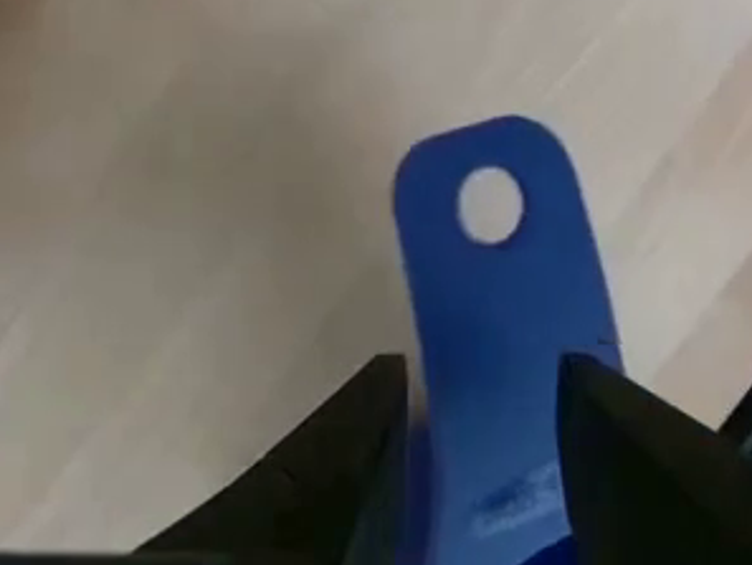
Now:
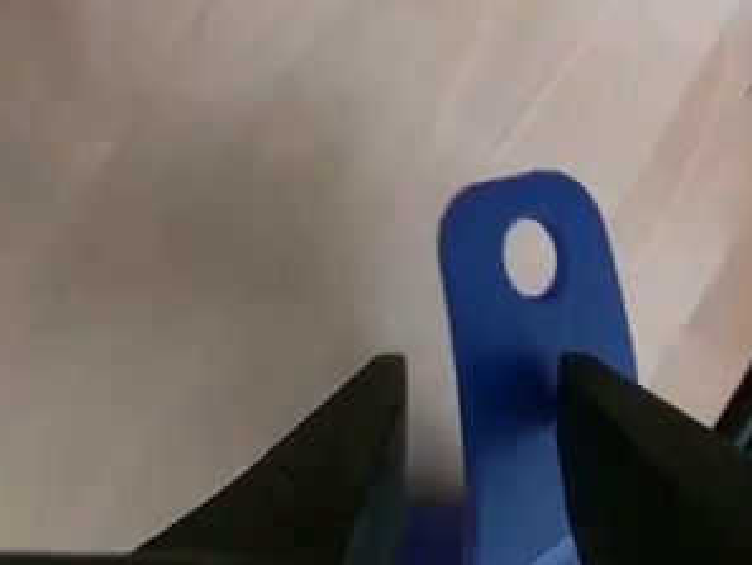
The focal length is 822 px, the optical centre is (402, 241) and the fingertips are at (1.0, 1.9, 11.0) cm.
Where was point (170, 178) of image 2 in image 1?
[226, 99]
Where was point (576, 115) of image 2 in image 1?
[624, 66]
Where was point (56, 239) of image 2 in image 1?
[122, 149]
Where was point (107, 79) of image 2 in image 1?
[177, 5]
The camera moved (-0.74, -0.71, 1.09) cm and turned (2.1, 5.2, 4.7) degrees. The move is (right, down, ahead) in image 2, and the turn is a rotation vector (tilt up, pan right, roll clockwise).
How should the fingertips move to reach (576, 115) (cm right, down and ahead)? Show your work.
In image 1: (624, 66)
Lens distortion: small
With the camera's turn undone = (624, 66) rotated by (-2.1, -5.2, -4.7) degrees = (531, 86)
Parallax in x = 531 - 576 = -45 px
Pixels from centre = 531 - 402 = 129 px
Depth = (focal length * move right - pixels from centre * move ahead) / parallax = (822 * (-0.74) - 129 * 1.09) / (-45) = (-608.28 - 140.61) / (-45) = -748.89 / (-45) = 16.6 cm
Right of the camera = (x - centre x) * depth / focal length = (576 - 402) * 16.6 / 822 = 3.5 cm
Down from the camera = (y - centre y) * depth / focal length = (115 - 241) * 16.6 / 822 = -2.5 cm
Offset = (right, down, depth) - fingertips = (3.5, -2.5, 16.6) - (1.0, 1.9, 11.0) = (2.5, -4.4, 5.6) cm
Between the fingers? no
